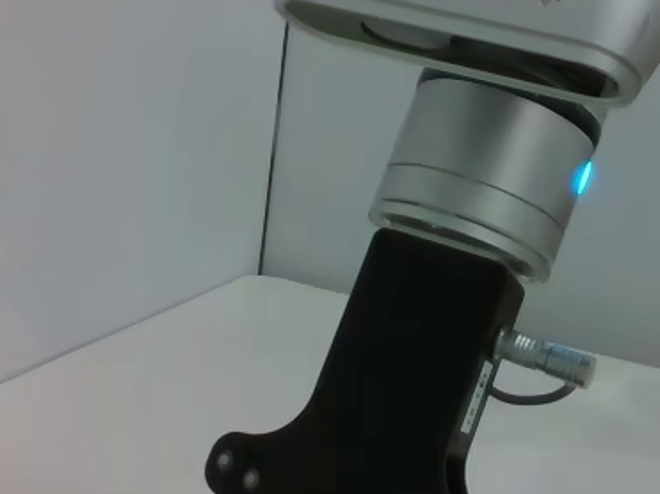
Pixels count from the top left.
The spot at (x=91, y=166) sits sixty-eight centimetres from the camera.
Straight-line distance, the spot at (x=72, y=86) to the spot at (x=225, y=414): twenty-one centimetres.
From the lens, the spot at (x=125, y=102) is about seventy centimetres away.
